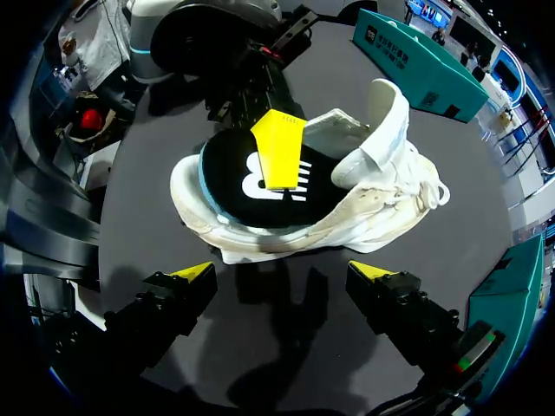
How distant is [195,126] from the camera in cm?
25.6

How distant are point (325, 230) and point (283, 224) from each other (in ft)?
0.094

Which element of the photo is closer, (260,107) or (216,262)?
(260,107)

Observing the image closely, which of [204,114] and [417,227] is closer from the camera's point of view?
[417,227]

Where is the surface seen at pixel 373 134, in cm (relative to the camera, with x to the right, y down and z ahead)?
(4.2, -3.0, 7.3)

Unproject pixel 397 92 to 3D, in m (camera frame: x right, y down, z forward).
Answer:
(0.056, -0.052, 0.065)

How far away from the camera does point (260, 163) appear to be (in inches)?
3.84

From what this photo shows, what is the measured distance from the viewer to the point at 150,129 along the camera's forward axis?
259mm

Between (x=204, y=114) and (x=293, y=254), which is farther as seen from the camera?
(x=204, y=114)

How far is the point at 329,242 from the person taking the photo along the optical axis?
131mm

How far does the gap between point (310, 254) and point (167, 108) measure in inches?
14.00

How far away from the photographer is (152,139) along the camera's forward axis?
24.9 centimetres

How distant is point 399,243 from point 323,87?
28.9 centimetres

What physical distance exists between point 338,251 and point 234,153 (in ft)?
0.512

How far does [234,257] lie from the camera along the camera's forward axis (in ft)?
0.575

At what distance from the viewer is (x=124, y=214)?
20.3 cm

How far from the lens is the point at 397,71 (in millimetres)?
288

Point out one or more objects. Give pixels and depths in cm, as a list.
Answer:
- insole (260, 187): 9.9 cm
